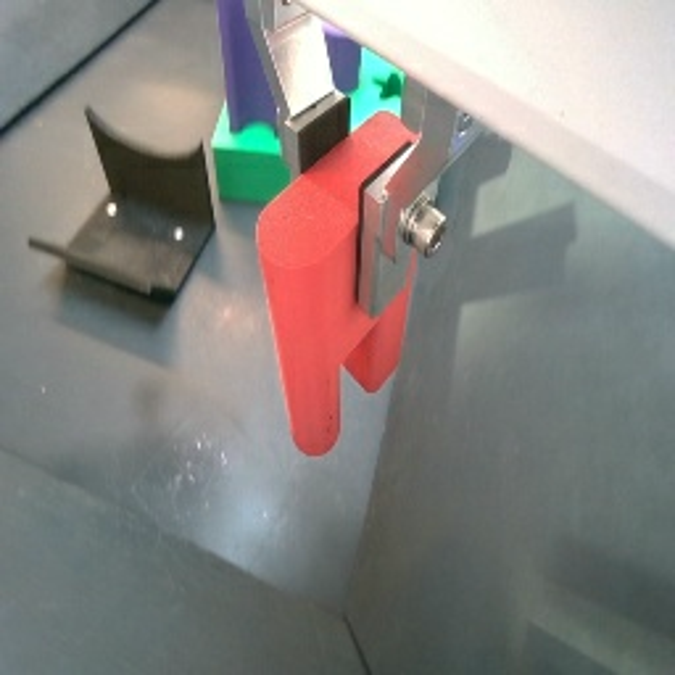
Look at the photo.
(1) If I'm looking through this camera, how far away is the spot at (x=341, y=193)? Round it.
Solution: 12 centimetres, roughly.
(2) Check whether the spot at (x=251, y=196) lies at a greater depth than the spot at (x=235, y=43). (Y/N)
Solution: Y
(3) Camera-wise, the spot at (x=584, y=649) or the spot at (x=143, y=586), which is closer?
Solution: Closer: the spot at (x=584, y=649)
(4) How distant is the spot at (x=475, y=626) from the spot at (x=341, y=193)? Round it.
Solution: ~16 centimetres
